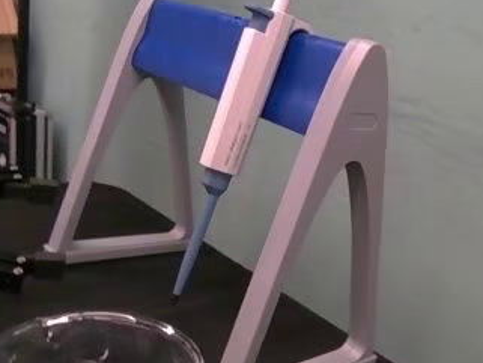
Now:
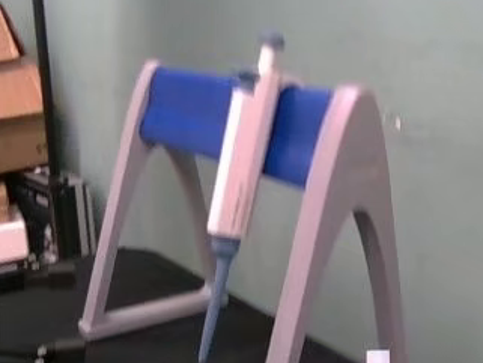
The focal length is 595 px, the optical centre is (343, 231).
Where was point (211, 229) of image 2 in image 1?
[204, 163]
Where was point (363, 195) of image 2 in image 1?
[360, 148]
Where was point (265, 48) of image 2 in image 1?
out of view
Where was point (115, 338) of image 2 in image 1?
[85, 264]
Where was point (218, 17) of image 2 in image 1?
out of view
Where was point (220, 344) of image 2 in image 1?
[188, 284]
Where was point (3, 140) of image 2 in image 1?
out of view
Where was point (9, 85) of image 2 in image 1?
out of view
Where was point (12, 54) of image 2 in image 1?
out of view
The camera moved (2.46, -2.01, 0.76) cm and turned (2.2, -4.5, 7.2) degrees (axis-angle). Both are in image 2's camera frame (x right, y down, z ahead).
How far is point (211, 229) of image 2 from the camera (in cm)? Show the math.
In image 1: (204, 163)
Lens distortion: small
Corrected for the turn = (204, 163) rotated by (-2.2, 4.5, -7.2) degrees = (247, 202)
Disparity in x = 247 - 211 = 36 px
Pixels from centre = 247 - 343 = -96 px
Depth = (focal length * move right - pixels from centre * move ahead) / disparity = (595 * 2.46 - (-96) * 0.76) / 36 = (1463.7 - (-72.96)) / 36 = 1536.66 / 36 = 42.7 cm
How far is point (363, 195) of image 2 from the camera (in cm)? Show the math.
In image 1: (360, 148)
Lens distortion: small
Corrected for the turn = (360, 148) rotated by (-2.2, 4.5, -7.2) degrees = (398, 166)
Disparity in x = 398 - 363 = 35 px
Pixels from centre = 398 - 343 = 55 px
Depth = (focal length * move right - pixels from centre * move ahead) / disparity = (595 * 2.46 - 55 * 0.76) / 35 = (1463.7 - 41.8) / 35 = 1421.9 / 35 = 40.6 cm
